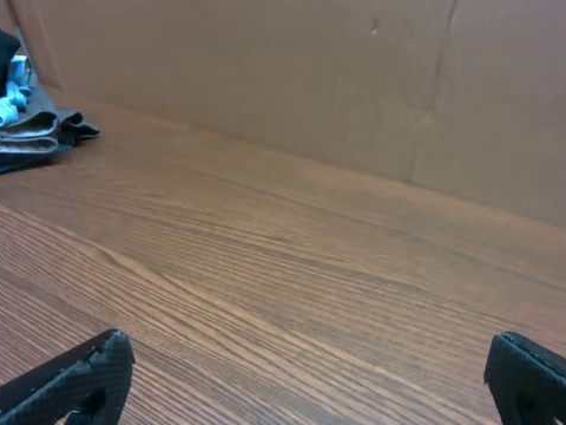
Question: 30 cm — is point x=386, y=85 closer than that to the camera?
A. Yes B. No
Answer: B

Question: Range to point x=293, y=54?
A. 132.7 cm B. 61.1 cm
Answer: B

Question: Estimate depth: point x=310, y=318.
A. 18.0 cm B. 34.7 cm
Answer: B

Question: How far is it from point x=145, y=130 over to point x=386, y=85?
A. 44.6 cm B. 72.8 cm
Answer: A

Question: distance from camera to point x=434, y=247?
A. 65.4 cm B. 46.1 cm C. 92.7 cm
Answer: B

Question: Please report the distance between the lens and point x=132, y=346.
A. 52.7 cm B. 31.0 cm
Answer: B

